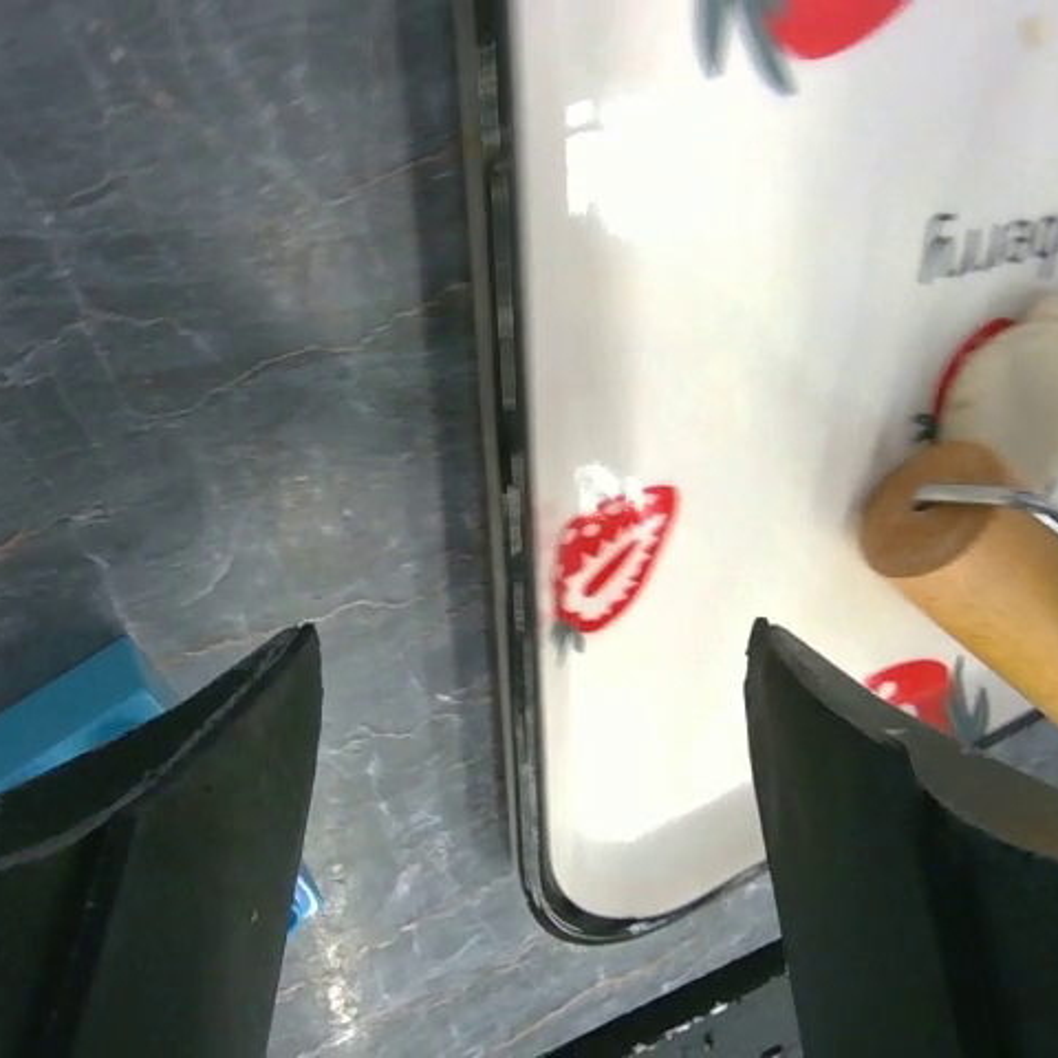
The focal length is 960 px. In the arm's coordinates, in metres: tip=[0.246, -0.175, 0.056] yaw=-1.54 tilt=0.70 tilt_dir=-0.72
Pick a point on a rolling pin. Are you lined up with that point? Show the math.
Rolling pin: at (977, 563)
Spot straight below the gripper: (413, 546)
Offset right in the image ≈ 0.127 m
Offset up in the image ≈ -0.018 m
Image right, in the arm's axes = (cos(yaw), sin(yaw)) = (cos(-1.54), sin(-1.54)) = (0.031, -1.000)
Image up, in the arm's axes = (-sin(yaw), cos(yaw)) = (1.000, 0.031)
Move = offset right × image right + offset up × image up = 0.127 × (0.031, -1.000) + (-0.018) × (1.000, 0.031) = (-0.014, -0.128) m
Target = tip + move = (0.246, -0.175) + (-0.014, -0.128) = (0.232, -0.303) m
Distance to move = √((-0.014)² + (-0.128)²) = 0.129 m
Lined up (within 0.02 m)? 0.129 ≥ 0.02, so no
